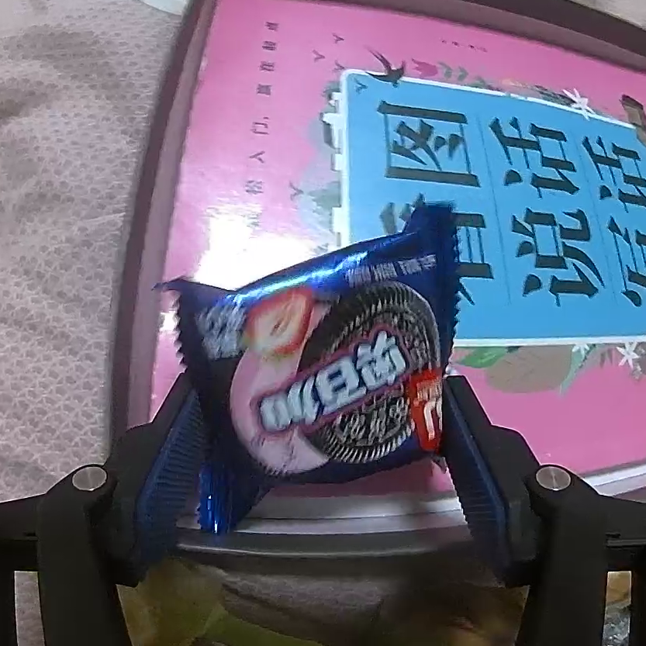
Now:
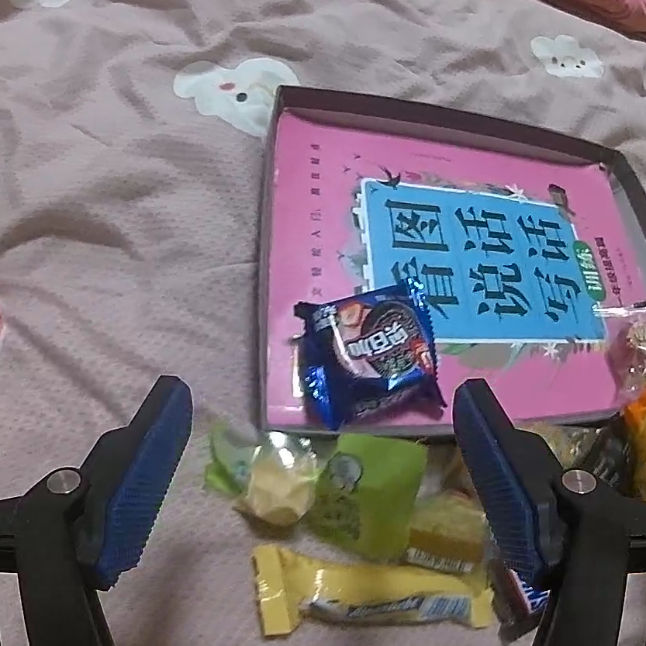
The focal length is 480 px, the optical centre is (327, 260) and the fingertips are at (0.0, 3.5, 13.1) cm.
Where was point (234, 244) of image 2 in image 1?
[123, 180]
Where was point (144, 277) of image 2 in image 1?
[6, 237]
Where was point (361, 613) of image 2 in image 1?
out of view
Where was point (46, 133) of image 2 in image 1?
out of view
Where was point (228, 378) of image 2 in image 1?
[96, 405]
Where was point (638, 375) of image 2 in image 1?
out of view
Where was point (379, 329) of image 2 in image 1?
[343, 352]
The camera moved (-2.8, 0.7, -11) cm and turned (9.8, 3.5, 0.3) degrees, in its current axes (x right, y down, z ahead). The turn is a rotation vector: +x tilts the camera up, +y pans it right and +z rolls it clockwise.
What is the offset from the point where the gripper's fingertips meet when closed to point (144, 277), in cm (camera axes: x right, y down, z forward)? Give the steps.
Match in image 1: (6, 237)
Lens distortion: too large to triangulate
Depth by eye ≈ 24.2 cm
Right of the camera ≈ -9.7 cm
Down from the camera ≈ 0.9 cm
From the fingertips = (right, down, depth) - fingertips = (-9.7, 0.9, 24.2) - (0.0, 3.5, 13.1) = (-9.7, -2.6, 11.1) cm
If I closed now, would that point be between the fingertips? no
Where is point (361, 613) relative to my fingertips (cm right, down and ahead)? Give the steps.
Match in image 1: out of view, so can't triangulate
Depth by eye ≈ 15.6 cm
Right of the camera ≈ 1.4 cm
Down from the camera ≈ 14.4 cm
From the fingertips = (right, down, depth) - fingertips = (1.4, 14.4, 15.6) - (0.0, 3.5, 13.1) = (1.4, 10.9, 2.5) cm
If I closed now, would that point be between the fingertips? no
